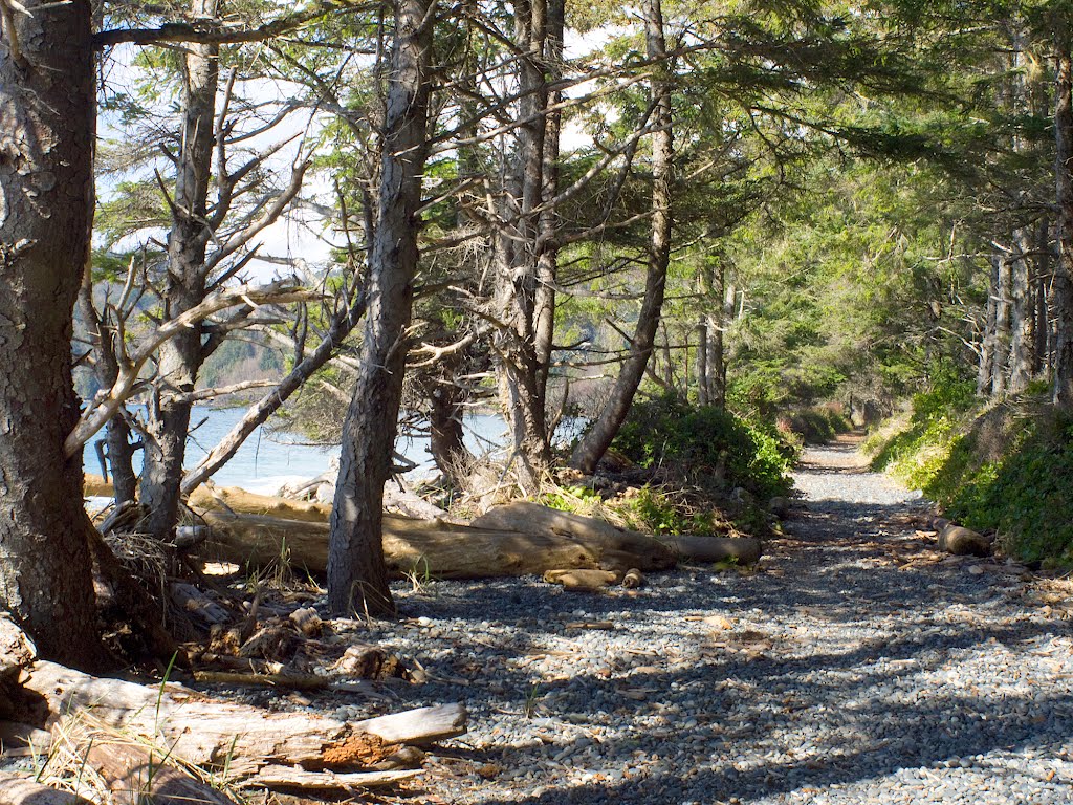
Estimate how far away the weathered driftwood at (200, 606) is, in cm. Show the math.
Edge pixels: (170, 585), (227, 622)
Real span ≈ 41.4 cm
Apparent span = √((227 - 170)² + (622 - 585)²) = 68 px
Focal length ≈ 880 px
Distance = focal length · real span / apparent span = 880 · 41.4 / 68 = 535.8 cm
